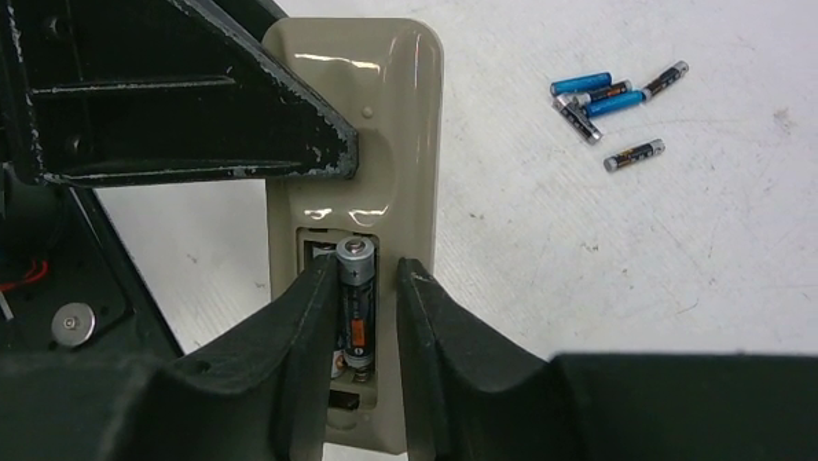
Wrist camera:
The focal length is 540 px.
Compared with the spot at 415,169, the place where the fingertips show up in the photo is lower.
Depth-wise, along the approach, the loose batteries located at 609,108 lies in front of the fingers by 21.9 cm.
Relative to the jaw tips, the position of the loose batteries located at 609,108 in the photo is higher.
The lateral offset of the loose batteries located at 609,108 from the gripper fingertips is 17.1 cm right.
